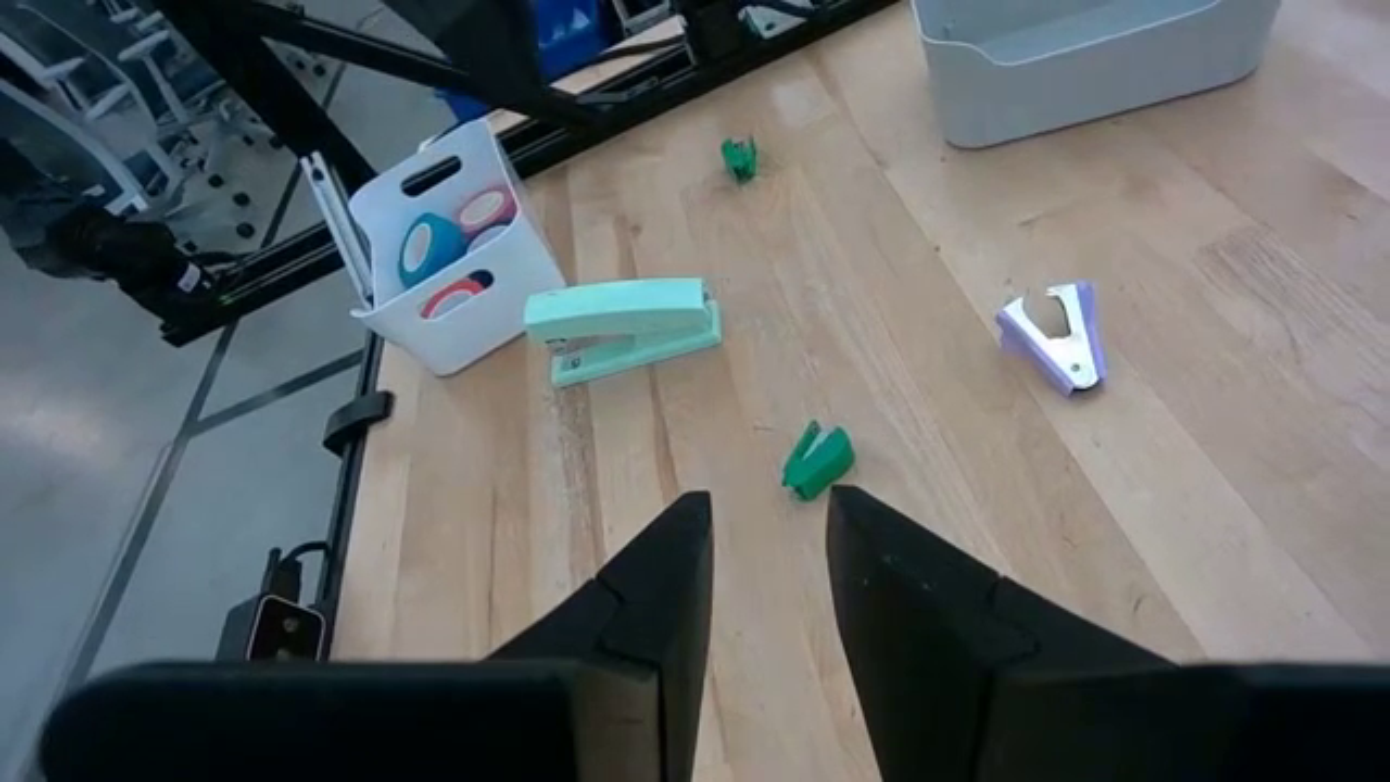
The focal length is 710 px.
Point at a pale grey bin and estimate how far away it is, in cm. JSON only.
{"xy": [1045, 64], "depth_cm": 40.4}
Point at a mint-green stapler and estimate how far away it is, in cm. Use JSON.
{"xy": [624, 324], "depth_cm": 42.9}
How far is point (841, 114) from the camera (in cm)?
54.1
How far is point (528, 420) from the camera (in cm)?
46.9
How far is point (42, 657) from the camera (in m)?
1.931
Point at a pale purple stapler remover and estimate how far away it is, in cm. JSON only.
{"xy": [1069, 357], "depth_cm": 33.2}
